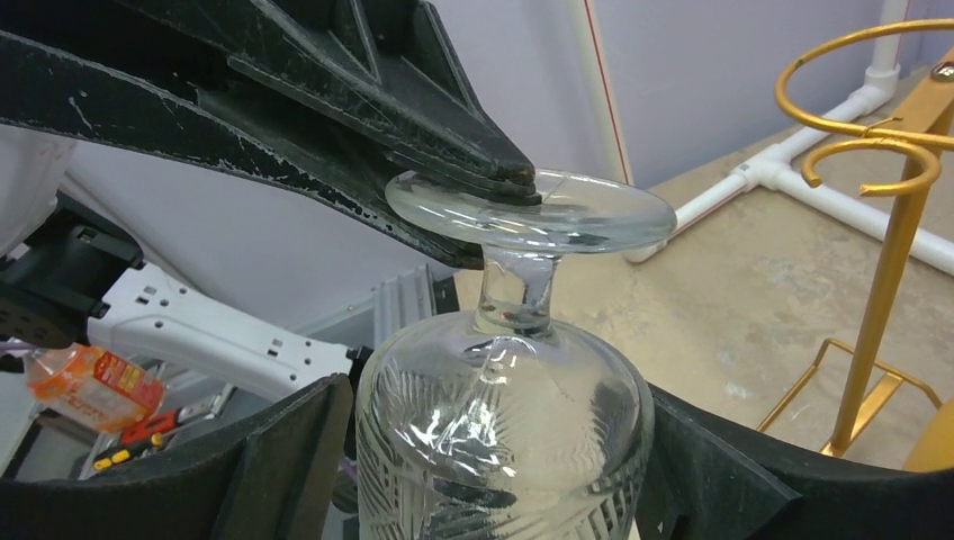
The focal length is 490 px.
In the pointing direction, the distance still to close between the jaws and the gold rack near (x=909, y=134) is 55 millimetres.
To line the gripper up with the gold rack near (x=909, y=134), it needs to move 137 millimetres to the right.
